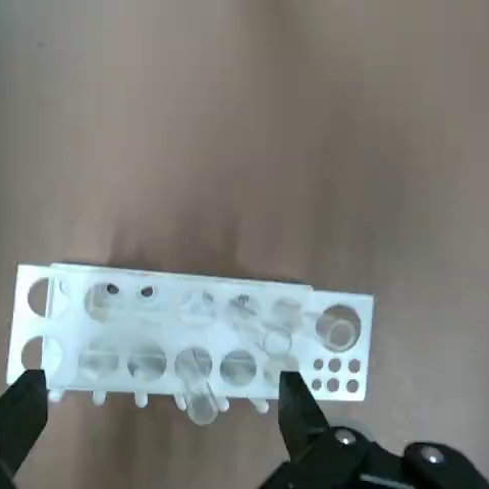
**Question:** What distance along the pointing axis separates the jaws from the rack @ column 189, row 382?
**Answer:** about 0.080 m

